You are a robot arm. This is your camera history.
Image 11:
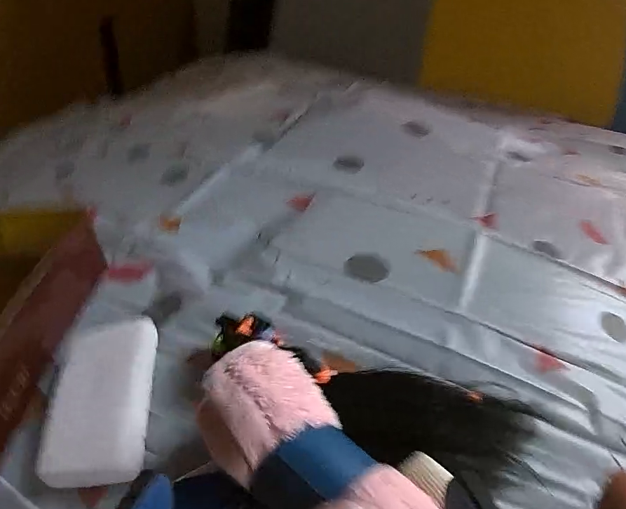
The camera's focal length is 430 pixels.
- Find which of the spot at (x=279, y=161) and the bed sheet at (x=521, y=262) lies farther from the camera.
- The spot at (x=279, y=161).
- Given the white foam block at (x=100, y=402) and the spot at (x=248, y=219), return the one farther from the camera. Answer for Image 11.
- The spot at (x=248, y=219).
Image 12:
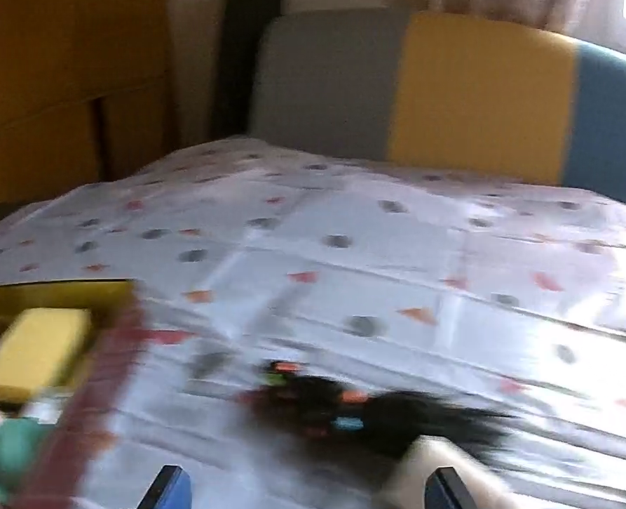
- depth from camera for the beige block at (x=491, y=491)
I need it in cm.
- Approximately 19.1 centimeters.
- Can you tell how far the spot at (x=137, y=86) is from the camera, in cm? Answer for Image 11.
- Approximately 120.6 centimeters.
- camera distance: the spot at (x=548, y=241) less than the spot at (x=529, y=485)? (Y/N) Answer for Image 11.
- N.
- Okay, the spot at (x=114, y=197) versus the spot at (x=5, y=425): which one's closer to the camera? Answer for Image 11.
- The spot at (x=5, y=425).
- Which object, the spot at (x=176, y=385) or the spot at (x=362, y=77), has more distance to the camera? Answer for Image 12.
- The spot at (x=362, y=77).
